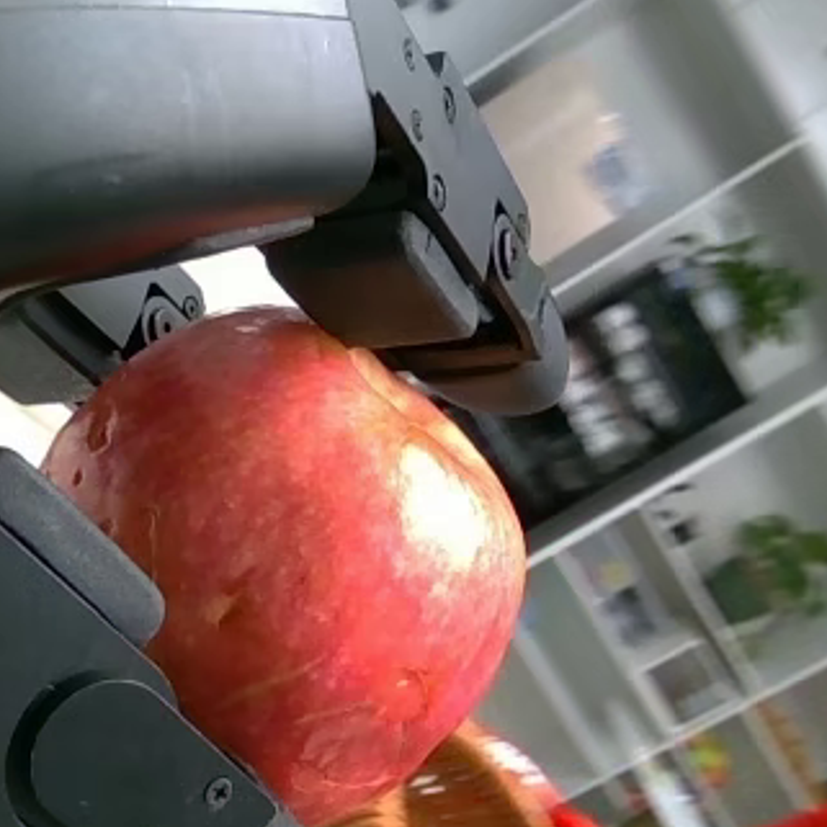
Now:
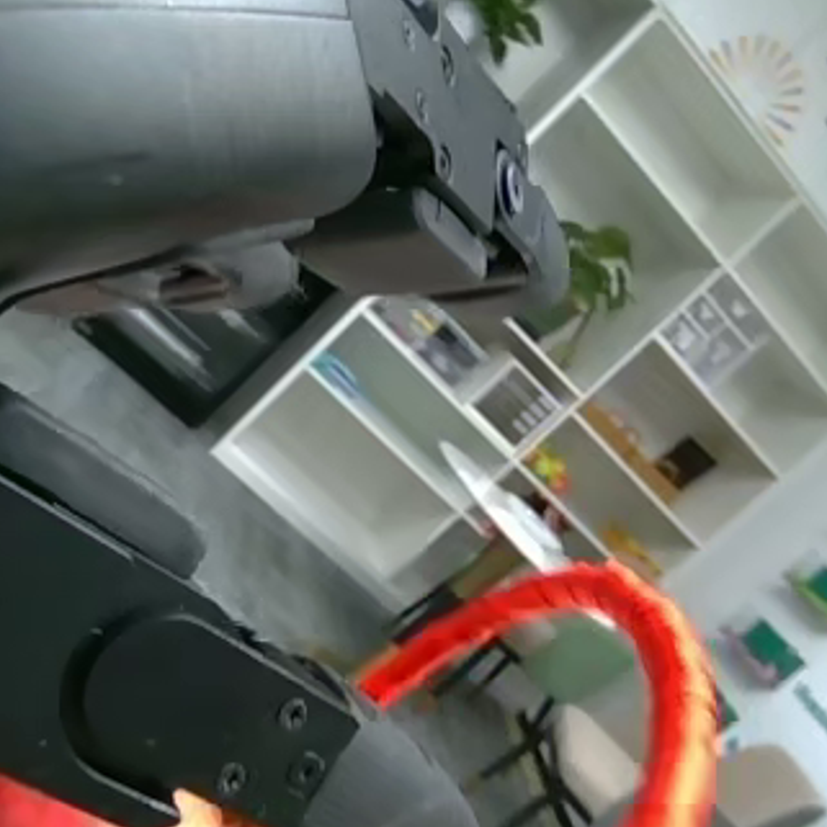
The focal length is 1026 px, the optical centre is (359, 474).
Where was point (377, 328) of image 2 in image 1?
[565, 576]
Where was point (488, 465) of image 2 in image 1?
[647, 737]
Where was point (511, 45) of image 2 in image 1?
[761, 341]
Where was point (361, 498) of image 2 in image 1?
[507, 736]
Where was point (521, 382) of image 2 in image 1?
[698, 664]
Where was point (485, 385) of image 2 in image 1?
[661, 657]
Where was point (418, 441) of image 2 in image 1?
[580, 695]
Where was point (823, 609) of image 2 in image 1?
out of view
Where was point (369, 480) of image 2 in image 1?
[520, 720]
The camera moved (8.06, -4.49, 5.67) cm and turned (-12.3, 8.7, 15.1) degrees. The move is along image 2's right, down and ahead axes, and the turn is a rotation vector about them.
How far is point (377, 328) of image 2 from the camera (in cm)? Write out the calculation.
Same point in image 1: (565, 576)
Lens distortion: small
Without the rotation = (565, 576) rotated by (12.3, -8.7, -15.1) degrees = (399, 321)
Shift in x = 399 - 377 = 22 px
Pixels from centre = 399 - 359 = 40 px
Depth = (focal length · move right - pixels from centre · move ahead) / shift = (1026 · 8.06 - 40 · 5.67) / 22 = (8269.56 - 226.8) / 22 = 8042.76 / 22 = 365.6 cm
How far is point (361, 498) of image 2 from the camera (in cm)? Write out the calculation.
Same point in image 1: (507, 736)
Lens distortion: small
Without the rotation = (507, 736) rotated by (12.3, -8.7, -15.1) degrees = (382, 485)
Shift in x = 382 - 361 = 21 px
Pixels from centre = 382 - 359 = 23 px
Depth = (focal length · move right - pixels from centre · move ahead) / shift = (1026 · 8.06 - 23 · 5.67) / 21 = (8269.56 - 130.41) / 21 = 8139.15 / 21 = 387.6 cm
